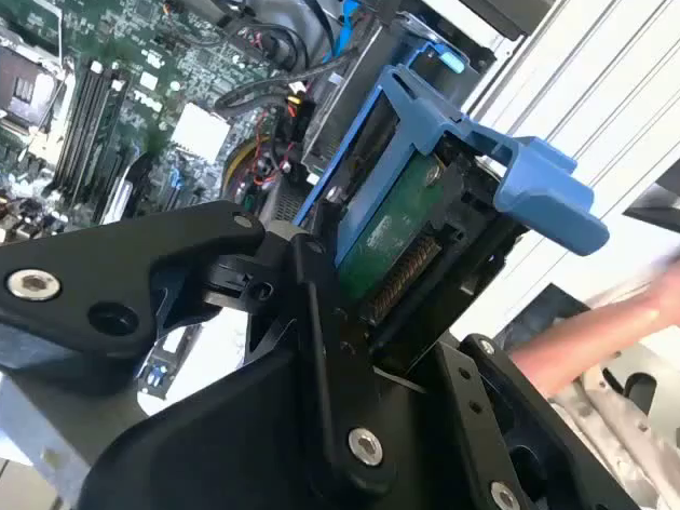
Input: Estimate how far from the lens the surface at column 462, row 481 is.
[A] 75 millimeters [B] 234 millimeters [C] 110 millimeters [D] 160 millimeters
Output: A
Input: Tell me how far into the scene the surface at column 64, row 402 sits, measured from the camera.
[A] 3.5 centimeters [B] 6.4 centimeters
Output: B
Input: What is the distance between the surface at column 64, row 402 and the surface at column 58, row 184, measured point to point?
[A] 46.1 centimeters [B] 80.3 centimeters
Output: A
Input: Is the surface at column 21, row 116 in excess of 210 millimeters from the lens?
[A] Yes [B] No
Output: A
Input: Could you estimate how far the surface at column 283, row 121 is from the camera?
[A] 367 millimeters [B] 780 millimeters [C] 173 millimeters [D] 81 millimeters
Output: A
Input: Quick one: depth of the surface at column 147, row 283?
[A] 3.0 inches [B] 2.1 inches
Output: A
